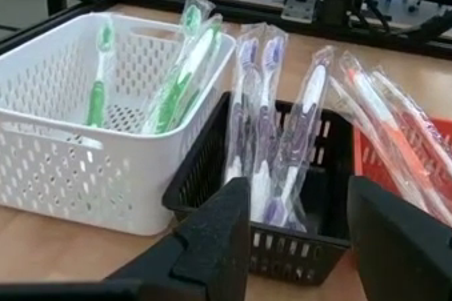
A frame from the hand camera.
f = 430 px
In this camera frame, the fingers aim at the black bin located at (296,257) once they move down.
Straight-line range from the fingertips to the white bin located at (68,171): 19cm.
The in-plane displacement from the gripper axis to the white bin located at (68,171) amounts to 12cm left and 6cm down.
